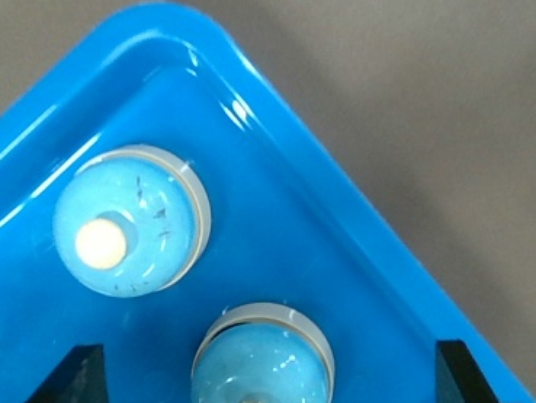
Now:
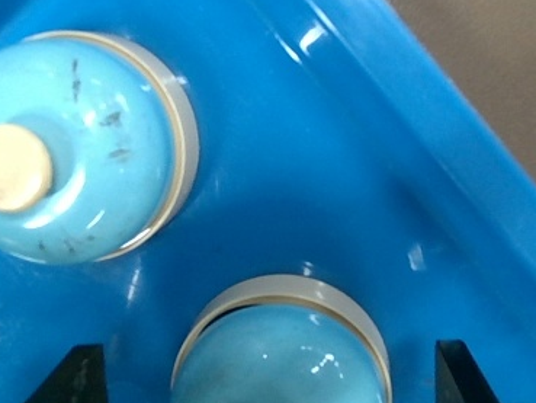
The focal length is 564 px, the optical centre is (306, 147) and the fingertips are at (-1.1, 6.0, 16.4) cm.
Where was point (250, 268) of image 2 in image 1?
[245, 297]
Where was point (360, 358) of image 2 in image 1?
[312, 358]
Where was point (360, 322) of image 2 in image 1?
[315, 335]
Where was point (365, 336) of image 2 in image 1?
[317, 344]
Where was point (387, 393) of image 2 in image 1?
[330, 381]
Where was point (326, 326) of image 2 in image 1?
[291, 338]
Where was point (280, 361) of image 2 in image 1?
[260, 359]
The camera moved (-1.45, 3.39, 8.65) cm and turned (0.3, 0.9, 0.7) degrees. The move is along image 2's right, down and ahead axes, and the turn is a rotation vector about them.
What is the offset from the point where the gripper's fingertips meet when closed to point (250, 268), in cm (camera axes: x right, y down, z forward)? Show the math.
Match in image 1: (245, 297)
Lens distortion: small
Corrected for the turn = (245, 297) rotated by (-0.3, -0.9, -0.7) degrees = (238, 301)
Shift in y = 301 − 268 = 33 px
Pixels from centre = 301 − 147 = 154 px
Depth = (focal length × move down − pixels from centre × move ahead) ÷ shift = (564 × 3.39 − 154 × 8.65) ÷ 33 = (1911.96 − 1332.1) ÷ 33 = 579.86 ÷ 33 = 17.6 cm
Right of the camera = (x − centre x) × depth ÷ focal length = (250 − 306) × 17.6 ÷ 564 = -1.7 cm
Down from the camera = (y − centre y) × depth ÷ focal length = (268 − 147) × 17.6 ÷ 564 = 3.8 cm
From the fingertips = (right, down, depth) − fingertips = (-1.7, 3.8, 17.6) − (-1.1, 6.0, 16.4) = (-0.6, -2.2, 1.2) cm
If I closed now, would that point be between the fingertips? no
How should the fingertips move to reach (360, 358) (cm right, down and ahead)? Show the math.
Match in image 1: (312, 358)
Lens distortion: small
Corrected for the turn = (312, 358) rotated by (-0.3, -0.9, -0.7) degrees = (306, 361)
Shift in x = 306 − 360 = -54 px
Pixels from centre = 306 − 306 = 0 px
Depth = (focal length × move right − pixels from centre × move ahead) ÷ shift = (564 × (-1.45) − 0 × 8.65) ÷ (-54) = (-817.8 − 0) ÷ (-54) = -817.8 ÷ (-54) = 15.1 cm
Right of the camera = (x − centre x) × depth ÷ focal length = (360 − 306) × 15.1 ÷ 564 = 1.4 cm
Down from the camera = (y − centre y) × depth ÷ focal length = (358 − 147) × 15.1 ÷ 564 = 5.6 cm
From the fingertips = (right, down, depth) − fingertips = (1.4, 5.6, 15.1) − (-1.1, 6.0, 16.4) = (2.5, -0.4, -1.3) cm
If I closed now, would that point be between the fingertips? maybe
